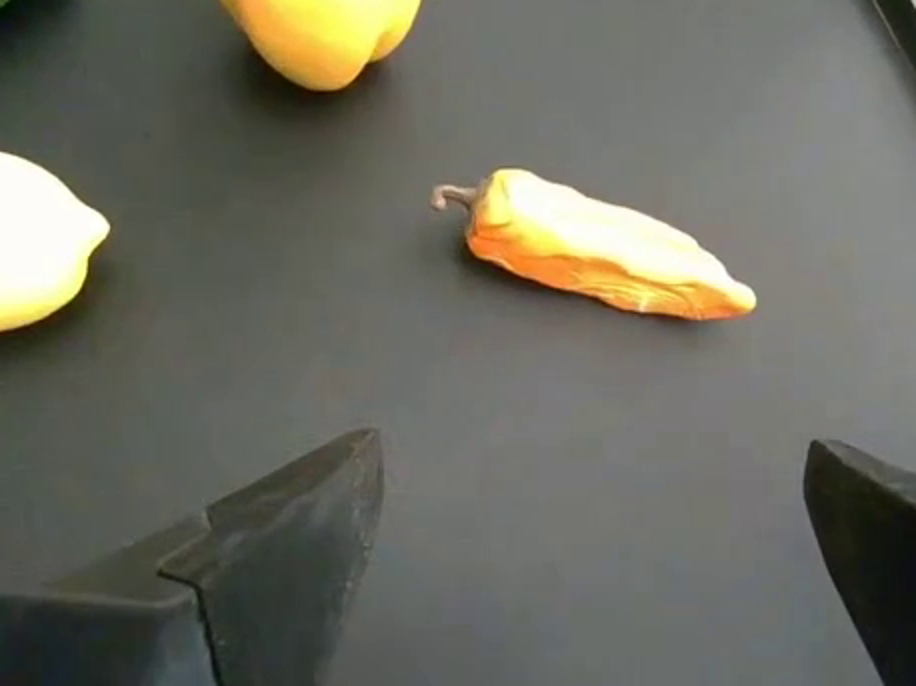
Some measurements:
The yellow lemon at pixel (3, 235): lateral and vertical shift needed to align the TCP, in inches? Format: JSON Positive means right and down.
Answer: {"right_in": -6.3, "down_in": -0.9}
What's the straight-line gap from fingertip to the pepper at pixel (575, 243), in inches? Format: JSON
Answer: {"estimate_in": 6.0}
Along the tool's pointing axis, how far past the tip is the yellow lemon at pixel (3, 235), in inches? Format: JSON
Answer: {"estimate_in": 3.2}
